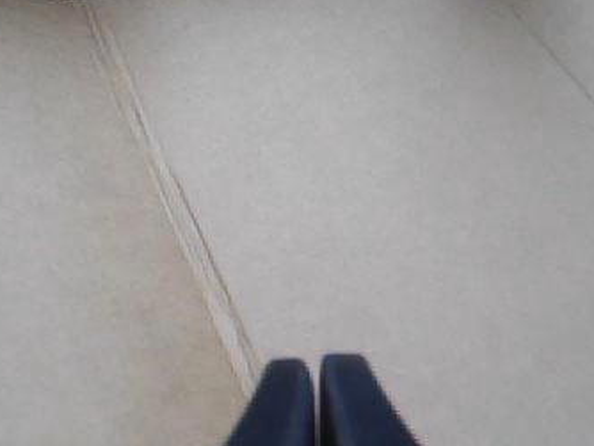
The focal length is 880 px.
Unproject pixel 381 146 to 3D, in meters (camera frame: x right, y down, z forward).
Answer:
(0.033, -0.030, 0.338)

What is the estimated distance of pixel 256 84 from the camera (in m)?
0.329

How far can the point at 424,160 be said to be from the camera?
1.094 feet

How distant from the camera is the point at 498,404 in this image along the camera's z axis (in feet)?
0.892

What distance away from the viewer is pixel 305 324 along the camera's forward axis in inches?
11.60

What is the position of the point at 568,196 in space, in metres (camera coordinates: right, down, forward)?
(0.101, -0.010, 0.328)

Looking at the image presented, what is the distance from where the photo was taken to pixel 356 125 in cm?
34.5

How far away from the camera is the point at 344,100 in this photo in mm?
352

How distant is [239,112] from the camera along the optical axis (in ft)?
1.056

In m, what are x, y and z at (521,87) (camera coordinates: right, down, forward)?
(0.093, -0.056, 0.359)

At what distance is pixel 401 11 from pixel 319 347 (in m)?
0.166

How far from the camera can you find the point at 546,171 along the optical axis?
0.335 meters

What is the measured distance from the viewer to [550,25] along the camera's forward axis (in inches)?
14.75
